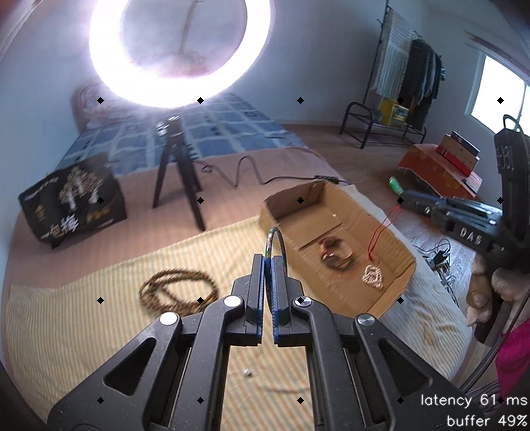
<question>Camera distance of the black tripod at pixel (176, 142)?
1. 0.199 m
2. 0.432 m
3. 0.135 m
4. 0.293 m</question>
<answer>4</answer>
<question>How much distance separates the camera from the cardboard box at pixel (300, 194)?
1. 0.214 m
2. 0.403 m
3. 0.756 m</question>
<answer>2</answer>
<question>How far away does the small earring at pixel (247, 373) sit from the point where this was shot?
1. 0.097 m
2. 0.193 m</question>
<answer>2</answer>
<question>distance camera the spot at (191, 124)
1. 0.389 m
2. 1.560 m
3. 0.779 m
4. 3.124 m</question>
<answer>3</answer>
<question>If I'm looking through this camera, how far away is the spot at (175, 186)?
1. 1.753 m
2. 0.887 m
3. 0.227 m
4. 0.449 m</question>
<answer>4</answer>
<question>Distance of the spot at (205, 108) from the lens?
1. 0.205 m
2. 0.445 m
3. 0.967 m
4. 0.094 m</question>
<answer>3</answer>
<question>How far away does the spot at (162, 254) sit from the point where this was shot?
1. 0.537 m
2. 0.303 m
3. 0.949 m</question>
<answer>2</answer>
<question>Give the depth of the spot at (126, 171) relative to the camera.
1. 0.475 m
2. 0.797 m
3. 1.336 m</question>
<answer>1</answer>
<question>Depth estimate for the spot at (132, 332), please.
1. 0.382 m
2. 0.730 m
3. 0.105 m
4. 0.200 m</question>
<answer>4</answer>
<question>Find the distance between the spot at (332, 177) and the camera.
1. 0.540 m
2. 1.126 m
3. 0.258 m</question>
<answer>1</answer>
